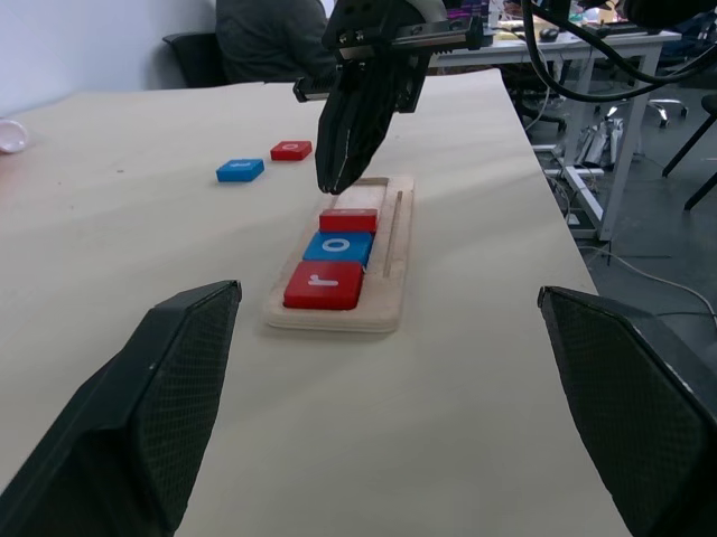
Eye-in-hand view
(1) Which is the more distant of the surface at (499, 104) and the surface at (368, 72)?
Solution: the surface at (499, 104)
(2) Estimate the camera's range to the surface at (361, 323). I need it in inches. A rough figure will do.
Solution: roughly 7 inches
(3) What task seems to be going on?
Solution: Robot grippers seem to be placing red and blue blocks into a wooden tray.
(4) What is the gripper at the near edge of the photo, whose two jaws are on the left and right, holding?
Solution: nothing
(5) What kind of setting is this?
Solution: It is an indoor workspace with a large, light-coloured table in front and a cluttered desk behind.
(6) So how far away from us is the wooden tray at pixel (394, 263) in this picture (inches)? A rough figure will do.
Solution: roughly 9 inches
